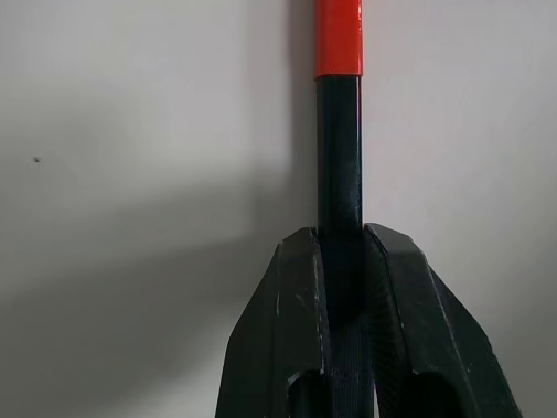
**Question:** i need the depth for the red-topped marker at pixel column 340, row 134
**Answer:** 97 mm

**Question:** How far is point column 192, row 165 from where the picture was taken?
**Answer:** 96 mm

**Question:** Depth estimate for point column 404, row 238, please.
**Answer:** 89 mm

**Question:** depth of point column 499, row 224
**Answer:** 115 mm

**Question:** Which one is deeper in the image, point column 280, row 321 or point column 8, row 210?
**Answer:** point column 8, row 210

**Question:** What's the distance to point column 267, row 162 from the camera position?
**Answer:** 100 mm

**Question:** Measure the straight-line distance from point column 297, row 178 to the red-topped marker at pixel column 340, row 134.
**Answer:** 14 mm

**Question:** What's the z-distance of point column 297, row 178 from the camera?
**Answer:** 101 mm

